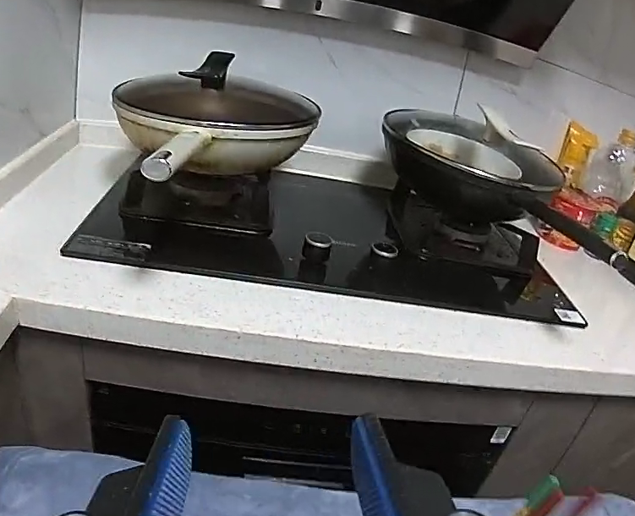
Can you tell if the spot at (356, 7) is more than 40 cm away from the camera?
Yes.

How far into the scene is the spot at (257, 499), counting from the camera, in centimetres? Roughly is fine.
~42 cm.

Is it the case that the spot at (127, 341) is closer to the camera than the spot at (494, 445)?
Yes.

